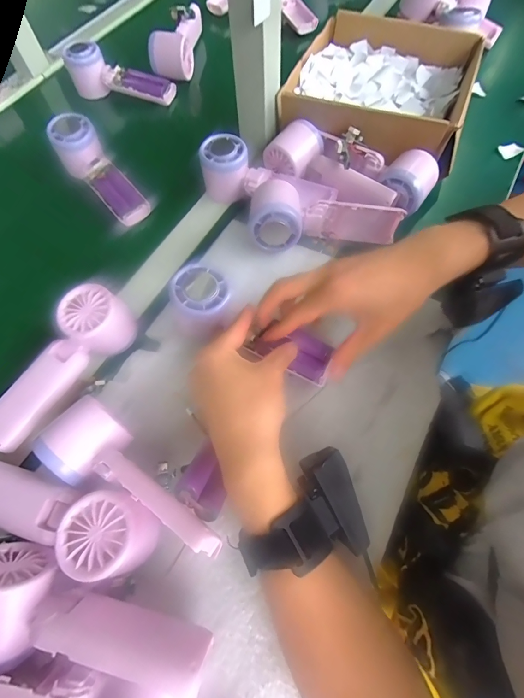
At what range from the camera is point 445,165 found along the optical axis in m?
0.41

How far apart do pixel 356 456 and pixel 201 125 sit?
594 millimetres

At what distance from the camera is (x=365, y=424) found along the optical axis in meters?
0.30

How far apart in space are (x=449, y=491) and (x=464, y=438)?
0.06m

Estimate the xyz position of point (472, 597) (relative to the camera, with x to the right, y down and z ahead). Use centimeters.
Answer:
(20.2, 24.0, 32.3)

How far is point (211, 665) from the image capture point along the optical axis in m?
0.23

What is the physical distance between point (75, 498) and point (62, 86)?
2.327 ft

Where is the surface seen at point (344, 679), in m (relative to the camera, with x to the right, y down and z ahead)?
(0.046, 0.187, 0.186)

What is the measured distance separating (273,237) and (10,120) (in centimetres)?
54.1

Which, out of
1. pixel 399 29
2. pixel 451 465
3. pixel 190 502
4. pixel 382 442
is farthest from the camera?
pixel 399 29

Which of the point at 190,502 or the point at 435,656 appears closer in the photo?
the point at 190,502

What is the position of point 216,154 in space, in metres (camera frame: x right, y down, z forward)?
(-0.052, -0.222, 0.399)

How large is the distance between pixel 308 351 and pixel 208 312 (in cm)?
9.7

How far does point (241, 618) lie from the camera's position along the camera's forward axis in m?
0.24

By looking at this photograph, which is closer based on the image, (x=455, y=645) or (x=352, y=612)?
(x=352, y=612)

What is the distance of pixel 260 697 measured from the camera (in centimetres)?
22.5

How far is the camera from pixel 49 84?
594 millimetres

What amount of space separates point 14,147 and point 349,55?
0.55m

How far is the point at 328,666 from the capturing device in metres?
0.19

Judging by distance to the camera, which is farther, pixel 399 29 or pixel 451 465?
pixel 399 29

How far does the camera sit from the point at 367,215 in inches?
14.61

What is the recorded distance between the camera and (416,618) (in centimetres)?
33.2

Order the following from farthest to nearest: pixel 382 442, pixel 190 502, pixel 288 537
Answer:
pixel 382 442 → pixel 190 502 → pixel 288 537
